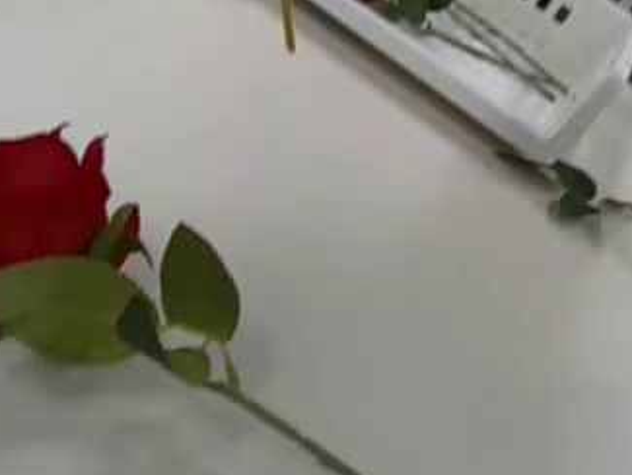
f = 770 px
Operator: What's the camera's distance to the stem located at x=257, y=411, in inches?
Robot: The depth is 14.0 inches.
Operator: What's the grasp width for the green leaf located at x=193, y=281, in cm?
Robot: Best guess: 3.8 centimetres.
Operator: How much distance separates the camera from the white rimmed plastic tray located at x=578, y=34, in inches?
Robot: The camera is 34.2 inches from the white rimmed plastic tray located at x=578, y=34.
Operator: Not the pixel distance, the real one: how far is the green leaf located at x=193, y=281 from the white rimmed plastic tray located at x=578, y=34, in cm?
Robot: Estimated: 64.9 centimetres.
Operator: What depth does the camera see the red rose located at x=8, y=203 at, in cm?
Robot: Roughly 31.2 centimetres.
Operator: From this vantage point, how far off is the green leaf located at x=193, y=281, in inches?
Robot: About 12.9 inches.
